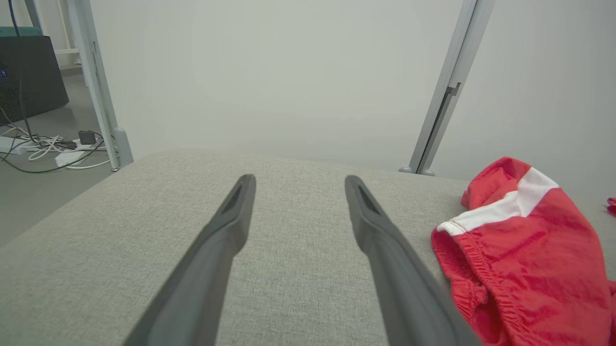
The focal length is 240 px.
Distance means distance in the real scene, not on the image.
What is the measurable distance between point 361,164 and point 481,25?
45.7 centimetres

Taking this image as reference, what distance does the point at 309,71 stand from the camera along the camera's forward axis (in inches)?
25.04

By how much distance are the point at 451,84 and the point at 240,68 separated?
1.872 feet

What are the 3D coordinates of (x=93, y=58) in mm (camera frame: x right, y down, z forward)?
(-679, -344, 710)

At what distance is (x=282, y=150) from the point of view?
758 millimetres

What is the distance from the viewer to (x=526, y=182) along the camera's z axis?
0.28m

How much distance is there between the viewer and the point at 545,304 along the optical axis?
17.6 cm

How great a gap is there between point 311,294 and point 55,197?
3.740 feet

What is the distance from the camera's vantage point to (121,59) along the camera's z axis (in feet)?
2.22

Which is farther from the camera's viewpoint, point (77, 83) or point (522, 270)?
point (77, 83)

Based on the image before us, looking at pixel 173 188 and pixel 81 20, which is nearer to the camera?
pixel 173 188

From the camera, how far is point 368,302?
20.0 cm

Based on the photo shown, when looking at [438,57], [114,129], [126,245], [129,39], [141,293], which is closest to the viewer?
[141,293]

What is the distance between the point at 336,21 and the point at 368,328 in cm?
62.3

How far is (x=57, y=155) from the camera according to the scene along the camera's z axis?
3.337 ft

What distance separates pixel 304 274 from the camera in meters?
0.22

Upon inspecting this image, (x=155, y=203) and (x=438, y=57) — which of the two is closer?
(x=155, y=203)

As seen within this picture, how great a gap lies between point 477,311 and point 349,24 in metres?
0.61

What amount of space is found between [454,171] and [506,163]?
46.1 centimetres

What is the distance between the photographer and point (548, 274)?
0.621ft

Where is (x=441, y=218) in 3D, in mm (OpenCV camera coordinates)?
(174, 68, 305)

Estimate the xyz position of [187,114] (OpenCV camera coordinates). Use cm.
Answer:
(-38.0, -16.5, 73.8)

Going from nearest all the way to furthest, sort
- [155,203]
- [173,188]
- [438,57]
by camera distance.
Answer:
[155,203] < [173,188] < [438,57]
